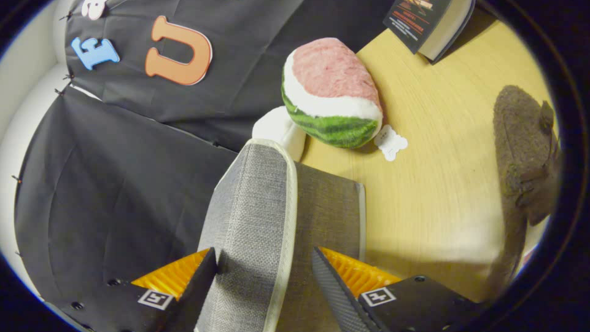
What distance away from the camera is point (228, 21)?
0.414 m

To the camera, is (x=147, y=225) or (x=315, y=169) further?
(x=147, y=225)

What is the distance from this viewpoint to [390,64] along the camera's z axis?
29.6 centimetres

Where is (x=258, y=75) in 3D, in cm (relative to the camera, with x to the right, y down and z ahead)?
(-11.6, -35.7, 60.6)

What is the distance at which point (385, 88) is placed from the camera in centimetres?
29.7

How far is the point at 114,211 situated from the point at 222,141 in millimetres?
728

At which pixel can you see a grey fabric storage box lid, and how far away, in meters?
(252, 226), 0.145 meters

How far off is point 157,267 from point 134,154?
0.681 metres

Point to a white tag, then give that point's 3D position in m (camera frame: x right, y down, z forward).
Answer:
(391, 141), at (0.138, -0.038, 0.256)

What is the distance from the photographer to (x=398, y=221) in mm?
206

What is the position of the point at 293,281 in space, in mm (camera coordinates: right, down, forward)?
(2, 115, 145)

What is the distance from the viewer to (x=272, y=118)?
1.417ft

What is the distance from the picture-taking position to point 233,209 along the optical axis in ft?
0.496

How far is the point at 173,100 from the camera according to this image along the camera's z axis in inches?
28.94

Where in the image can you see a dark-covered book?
(426,8)

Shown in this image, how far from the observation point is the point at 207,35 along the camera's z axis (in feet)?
1.519

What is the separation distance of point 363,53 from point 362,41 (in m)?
0.117

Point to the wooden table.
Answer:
(442, 208)

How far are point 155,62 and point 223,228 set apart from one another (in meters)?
0.844

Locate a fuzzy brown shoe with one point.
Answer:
(525, 152)

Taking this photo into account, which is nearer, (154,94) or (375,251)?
(375,251)

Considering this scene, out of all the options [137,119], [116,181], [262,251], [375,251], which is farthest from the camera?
[137,119]

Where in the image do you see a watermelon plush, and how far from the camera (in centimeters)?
(331, 94), 23.8 centimeters
